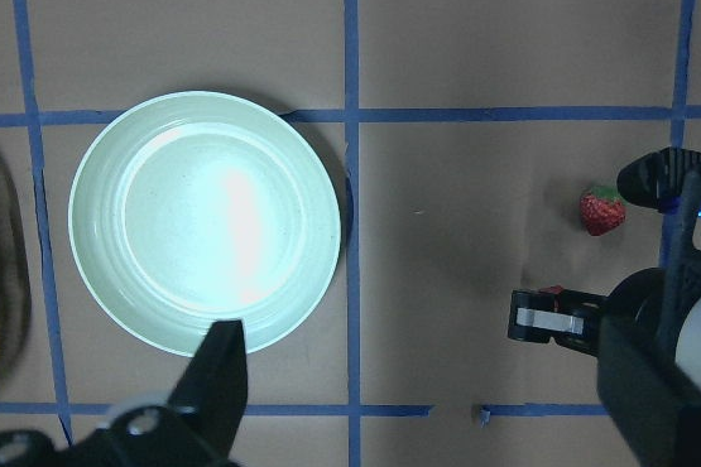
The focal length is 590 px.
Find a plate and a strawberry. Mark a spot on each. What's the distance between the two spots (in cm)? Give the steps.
Plate: pixel (205, 220), depth ~ 44.2 cm
Strawberry: pixel (603, 213), depth ~ 41.2 cm
Offset in the image plane ~ 28.6 cm
Depth offset = 44.2 - 41.2 = 3.0 cm
Straight-line distance = sqrt(offset in the image plane**2 + depth offset**2) = sqrt(28.6**2 + 3.0**2) = 28.8 cm
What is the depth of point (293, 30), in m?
0.421
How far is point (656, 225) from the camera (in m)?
0.442
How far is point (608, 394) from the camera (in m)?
0.139
